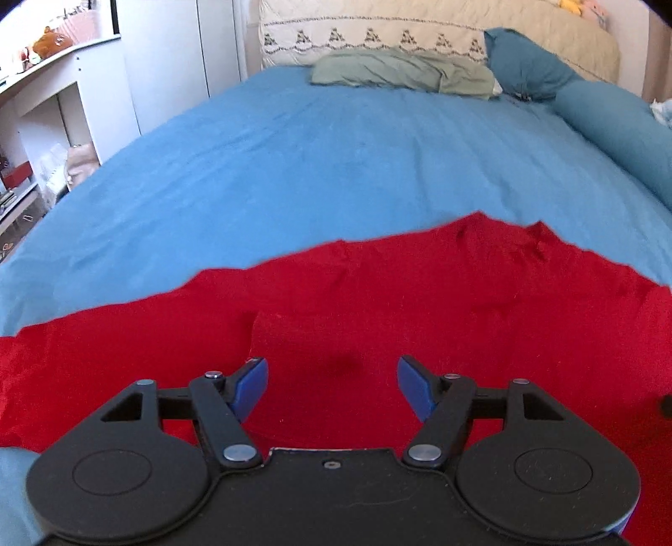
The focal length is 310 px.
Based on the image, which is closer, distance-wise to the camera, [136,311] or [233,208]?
[136,311]

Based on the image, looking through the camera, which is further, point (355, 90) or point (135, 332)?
point (355, 90)

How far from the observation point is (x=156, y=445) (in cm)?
5.7

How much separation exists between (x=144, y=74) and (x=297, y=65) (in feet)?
2.399

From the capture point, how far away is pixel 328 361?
0.180 m

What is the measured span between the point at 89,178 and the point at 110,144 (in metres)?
0.322

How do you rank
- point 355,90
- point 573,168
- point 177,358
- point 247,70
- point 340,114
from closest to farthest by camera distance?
1. point 177,358
2. point 573,168
3. point 340,114
4. point 355,90
5. point 247,70

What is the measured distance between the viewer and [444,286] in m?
0.221

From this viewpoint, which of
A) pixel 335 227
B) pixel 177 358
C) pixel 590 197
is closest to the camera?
pixel 177 358

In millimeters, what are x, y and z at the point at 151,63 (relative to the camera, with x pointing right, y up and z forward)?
(-580, 738, 667)

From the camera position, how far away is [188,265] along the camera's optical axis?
250 mm

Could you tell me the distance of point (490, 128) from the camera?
0.550 m

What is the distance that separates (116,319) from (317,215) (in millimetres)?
206

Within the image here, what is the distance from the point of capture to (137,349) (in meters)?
0.188

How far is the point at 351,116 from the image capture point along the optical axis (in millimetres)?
555

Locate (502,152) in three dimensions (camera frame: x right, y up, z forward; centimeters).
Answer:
(30.1, 24.9, 45.0)

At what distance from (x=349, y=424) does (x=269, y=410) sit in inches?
1.73

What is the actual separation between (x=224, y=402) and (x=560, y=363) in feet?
0.671

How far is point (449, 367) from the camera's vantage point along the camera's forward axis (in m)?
0.174

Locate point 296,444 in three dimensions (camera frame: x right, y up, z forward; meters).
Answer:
(-0.019, -0.078, 0.147)

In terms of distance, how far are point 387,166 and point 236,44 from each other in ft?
4.698

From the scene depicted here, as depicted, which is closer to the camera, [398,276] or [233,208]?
[398,276]

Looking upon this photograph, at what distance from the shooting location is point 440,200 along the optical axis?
31.8 cm
